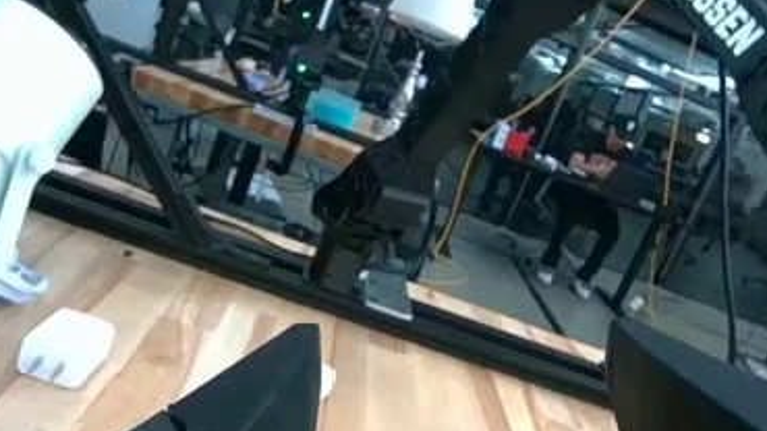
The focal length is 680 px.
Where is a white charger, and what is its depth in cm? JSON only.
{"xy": [67, 345], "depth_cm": 40.3}
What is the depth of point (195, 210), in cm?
65.1
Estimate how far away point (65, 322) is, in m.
0.424
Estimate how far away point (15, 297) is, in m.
0.453
